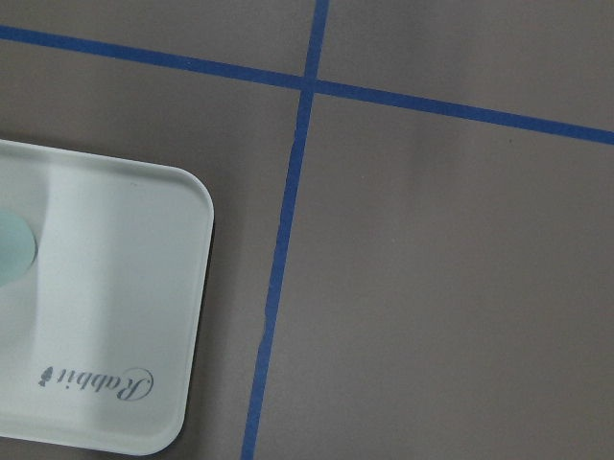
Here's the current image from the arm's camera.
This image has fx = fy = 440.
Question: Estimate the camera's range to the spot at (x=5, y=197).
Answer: Approximately 338 mm.

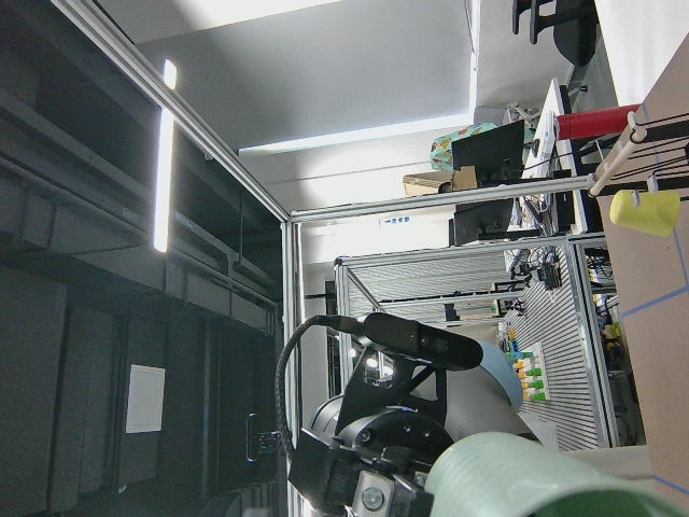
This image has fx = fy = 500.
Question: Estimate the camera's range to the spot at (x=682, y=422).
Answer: Approximately 1039 mm.

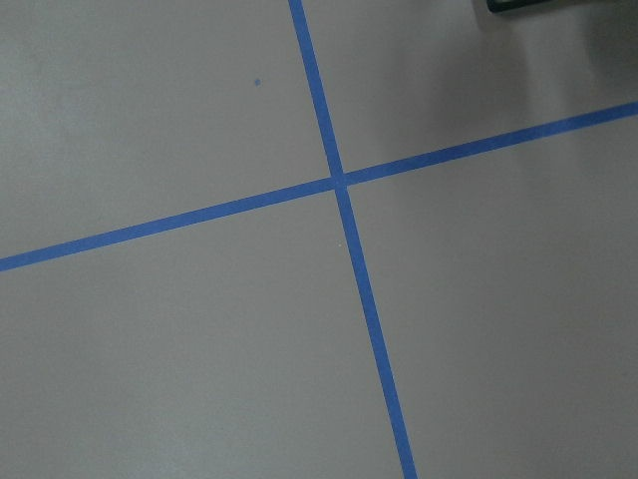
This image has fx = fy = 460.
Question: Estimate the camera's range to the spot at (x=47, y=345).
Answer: Approximately 378 mm.

